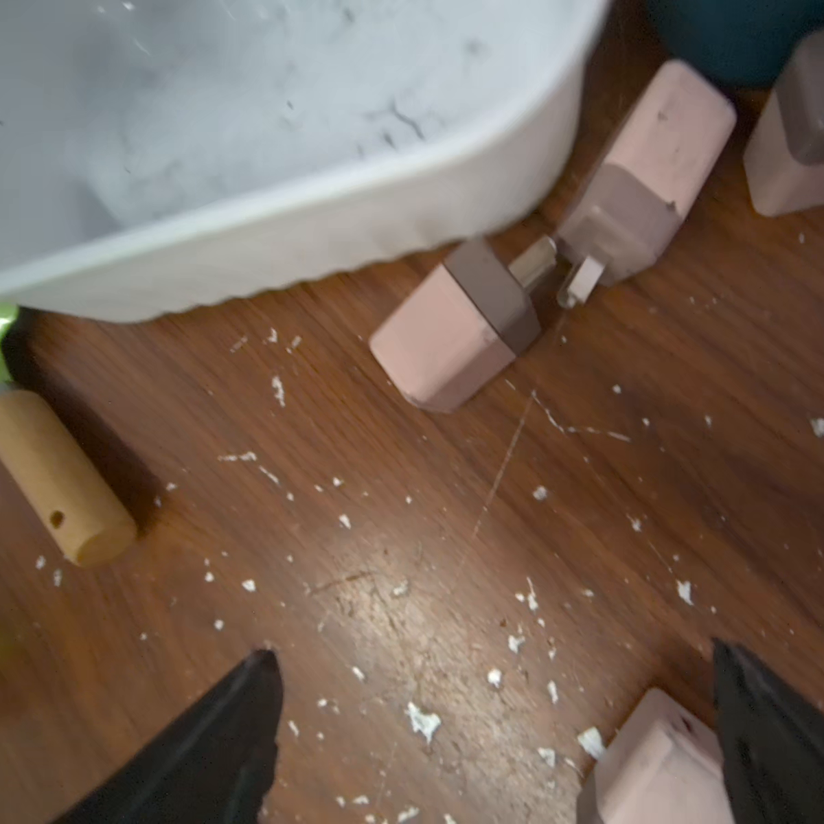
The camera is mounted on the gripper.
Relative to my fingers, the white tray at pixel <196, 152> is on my left.
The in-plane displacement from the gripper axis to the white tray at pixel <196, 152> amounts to 12.0 centimeters left and 9.3 centimeters up.
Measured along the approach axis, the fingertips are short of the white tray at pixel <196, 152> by 15.7 centimeters.
